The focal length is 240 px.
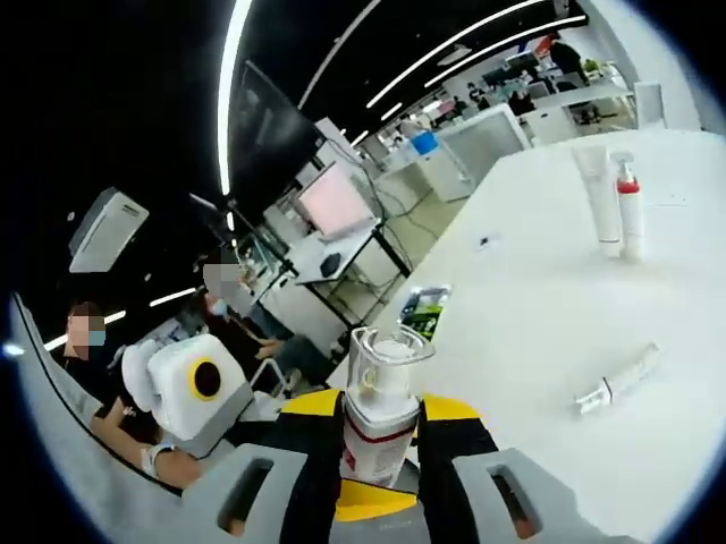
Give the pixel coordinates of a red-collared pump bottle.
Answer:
[631, 210]

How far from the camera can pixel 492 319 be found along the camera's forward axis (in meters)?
0.35

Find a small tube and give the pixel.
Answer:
(618, 380)

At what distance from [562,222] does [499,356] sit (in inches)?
12.95

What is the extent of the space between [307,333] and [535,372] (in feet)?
5.68

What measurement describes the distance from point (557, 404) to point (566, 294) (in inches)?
6.79

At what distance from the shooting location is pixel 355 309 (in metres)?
2.32

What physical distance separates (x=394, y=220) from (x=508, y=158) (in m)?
3.22

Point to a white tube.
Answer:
(594, 193)

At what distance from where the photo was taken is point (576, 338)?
22.7 cm

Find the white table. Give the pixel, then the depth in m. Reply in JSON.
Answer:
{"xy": [533, 295], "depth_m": 0.329}

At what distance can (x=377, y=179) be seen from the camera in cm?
369.2

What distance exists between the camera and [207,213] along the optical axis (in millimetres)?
1065

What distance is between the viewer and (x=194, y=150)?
1909 mm

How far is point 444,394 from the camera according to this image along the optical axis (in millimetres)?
311

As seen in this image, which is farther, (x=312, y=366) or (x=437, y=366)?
(x=312, y=366)

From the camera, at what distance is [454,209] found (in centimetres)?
278.9

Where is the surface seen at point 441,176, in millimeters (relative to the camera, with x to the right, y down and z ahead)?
(791, -1358, 2705)

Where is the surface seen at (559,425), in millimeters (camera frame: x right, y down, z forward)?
(197, 153, 170)
